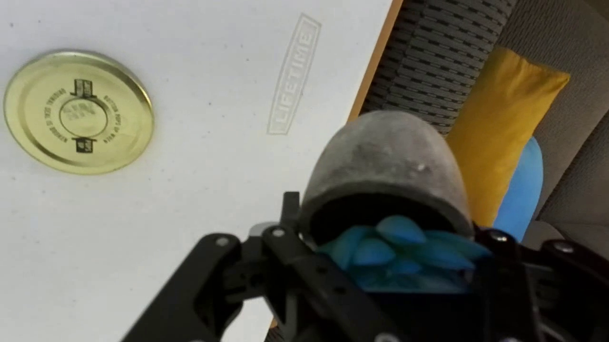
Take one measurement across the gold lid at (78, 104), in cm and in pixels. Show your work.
Actual size ≈ 6.5 cm
Edges: (78, 52), (78, 173)
Apparent size = 173 - 52 = 121 px
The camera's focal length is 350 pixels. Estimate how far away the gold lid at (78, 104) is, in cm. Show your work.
Depth = focal length · actual size / apparent size = 350 · 6.5 / 121 = 18.8 cm
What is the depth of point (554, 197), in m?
1.190
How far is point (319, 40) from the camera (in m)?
0.212
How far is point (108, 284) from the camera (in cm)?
24.2
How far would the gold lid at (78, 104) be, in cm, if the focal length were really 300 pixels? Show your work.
Depth = focal length · actual size / apparent size = 300 · 6.5 / 121 = 16.1 cm
